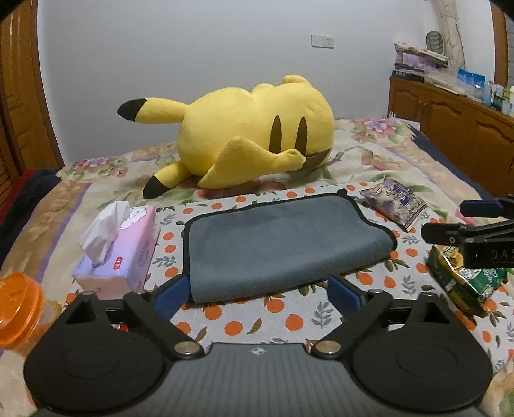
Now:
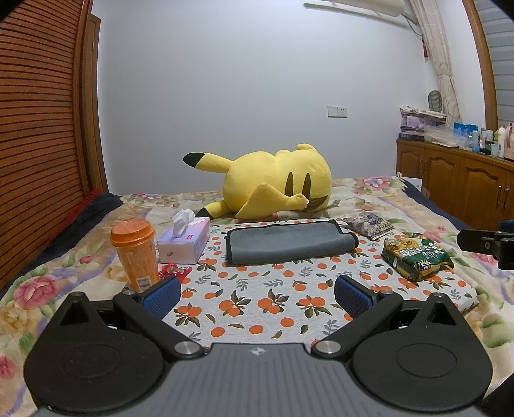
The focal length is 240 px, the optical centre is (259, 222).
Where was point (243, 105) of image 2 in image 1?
[208, 35]
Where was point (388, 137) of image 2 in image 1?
[382, 73]
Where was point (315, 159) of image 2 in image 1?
[312, 97]
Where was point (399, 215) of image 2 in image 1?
[422, 179]
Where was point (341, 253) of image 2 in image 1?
[372, 264]
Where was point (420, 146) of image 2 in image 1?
[420, 87]
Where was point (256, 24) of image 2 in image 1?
out of view
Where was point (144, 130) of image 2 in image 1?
[92, 80]
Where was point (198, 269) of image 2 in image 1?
hidden
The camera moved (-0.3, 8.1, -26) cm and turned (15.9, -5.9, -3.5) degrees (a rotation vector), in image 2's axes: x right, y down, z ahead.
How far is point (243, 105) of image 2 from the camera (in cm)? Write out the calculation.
Same point in image 1: (208, 35)
Lens distortion: too large to triangulate
Depth by eye ≈ 168.3 cm
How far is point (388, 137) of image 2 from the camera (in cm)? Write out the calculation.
Same point in image 1: (382, 73)
Lens distortion: too large to triangulate
Depth by eye ≈ 181.2 cm
